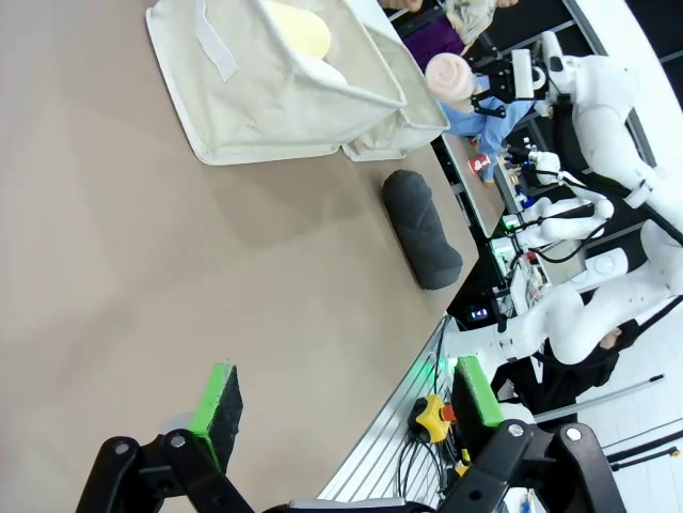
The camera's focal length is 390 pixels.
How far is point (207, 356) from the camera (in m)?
0.28
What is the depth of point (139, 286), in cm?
25.5
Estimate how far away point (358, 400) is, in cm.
41.5
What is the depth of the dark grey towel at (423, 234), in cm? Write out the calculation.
Physical span ~ 21.0 cm
Edge pixels: (395, 171), (446, 285)
Span in the image = sqrt((446 - 395)**2 + (285 - 171)**2) = 125 px
Distance from the camera = focal length * physical span / span in the image = 390 * 21.0 / 125 = 65.5 cm
